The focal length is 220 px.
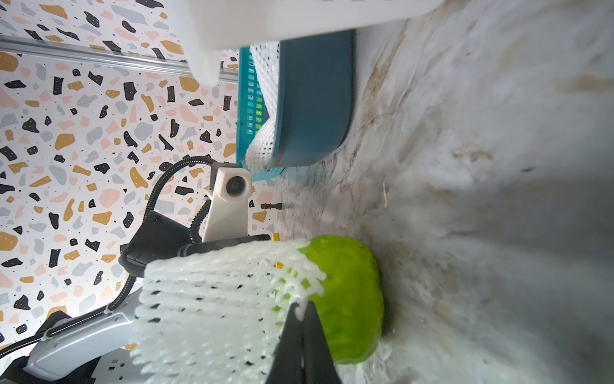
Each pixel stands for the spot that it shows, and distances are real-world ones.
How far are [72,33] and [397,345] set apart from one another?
3.248 ft

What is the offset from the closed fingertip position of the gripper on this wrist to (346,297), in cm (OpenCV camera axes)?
(2.3, 0.3, 2.1)

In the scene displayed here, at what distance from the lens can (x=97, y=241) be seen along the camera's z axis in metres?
0.689

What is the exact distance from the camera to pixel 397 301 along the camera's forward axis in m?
0.125

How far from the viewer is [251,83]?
343 mm

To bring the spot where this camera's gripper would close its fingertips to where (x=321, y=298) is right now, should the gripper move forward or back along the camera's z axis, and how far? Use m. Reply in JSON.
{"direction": "forward", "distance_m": 0.018}

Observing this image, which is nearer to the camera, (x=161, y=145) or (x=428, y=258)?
(x=428, y=258)

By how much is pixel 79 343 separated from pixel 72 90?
75.2 centimetres

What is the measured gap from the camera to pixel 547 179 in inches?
2.48

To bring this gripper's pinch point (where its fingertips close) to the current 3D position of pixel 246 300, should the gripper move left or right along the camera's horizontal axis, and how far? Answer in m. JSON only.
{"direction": "left", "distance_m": 0.029}

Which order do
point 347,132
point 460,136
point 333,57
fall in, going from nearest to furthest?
point 460,136 < point 333,57 < point 347,132

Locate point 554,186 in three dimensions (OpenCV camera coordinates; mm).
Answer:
(72, -1, 61)

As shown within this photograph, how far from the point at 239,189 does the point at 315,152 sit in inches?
3.56

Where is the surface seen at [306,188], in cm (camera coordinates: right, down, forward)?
(0.6, -0.3, 32.7)

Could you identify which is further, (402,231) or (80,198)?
(80,198)

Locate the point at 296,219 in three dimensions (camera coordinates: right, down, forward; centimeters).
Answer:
(-1.0, 4.9, 38.9)

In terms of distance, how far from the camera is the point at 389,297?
131 mm

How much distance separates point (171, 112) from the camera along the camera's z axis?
74.2 cm

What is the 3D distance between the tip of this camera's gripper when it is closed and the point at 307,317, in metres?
0.015

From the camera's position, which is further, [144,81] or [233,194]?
[144,81]

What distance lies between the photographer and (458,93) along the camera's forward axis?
0.091 m

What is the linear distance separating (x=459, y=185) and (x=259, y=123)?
305 mm

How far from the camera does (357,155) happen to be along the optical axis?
0.175 metres

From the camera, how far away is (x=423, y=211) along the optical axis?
0.108 m

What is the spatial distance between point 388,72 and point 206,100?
77.9cm

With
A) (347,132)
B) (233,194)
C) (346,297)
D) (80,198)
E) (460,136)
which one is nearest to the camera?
(460,136)
